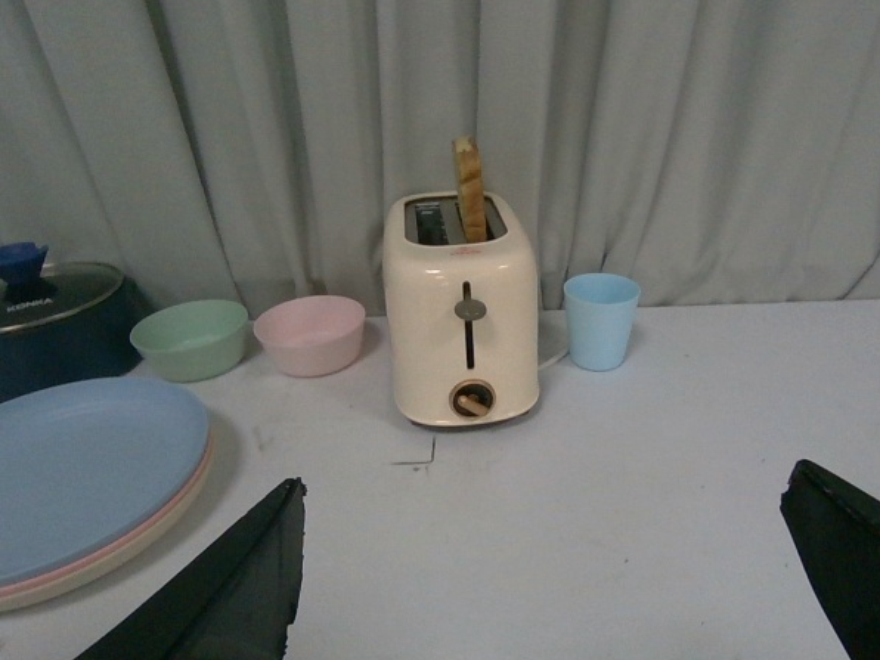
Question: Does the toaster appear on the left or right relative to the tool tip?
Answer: Left for the toaster.

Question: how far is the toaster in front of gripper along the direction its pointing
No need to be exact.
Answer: About 13 inches, forward only.

